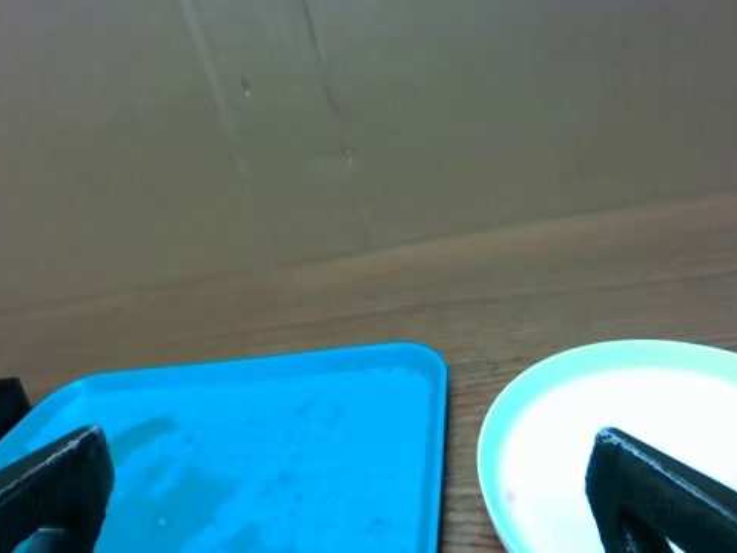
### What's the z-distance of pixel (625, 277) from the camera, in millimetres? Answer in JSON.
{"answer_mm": 449}

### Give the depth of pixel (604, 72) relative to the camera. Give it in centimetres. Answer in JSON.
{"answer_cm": 51.9}

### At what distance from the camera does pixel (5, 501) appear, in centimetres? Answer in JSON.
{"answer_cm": 6.5}

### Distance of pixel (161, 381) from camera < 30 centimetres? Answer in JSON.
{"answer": false}

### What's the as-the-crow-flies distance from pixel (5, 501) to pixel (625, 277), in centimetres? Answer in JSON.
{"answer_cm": 47.4}

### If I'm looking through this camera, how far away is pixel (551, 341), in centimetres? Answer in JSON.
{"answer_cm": 39.6}

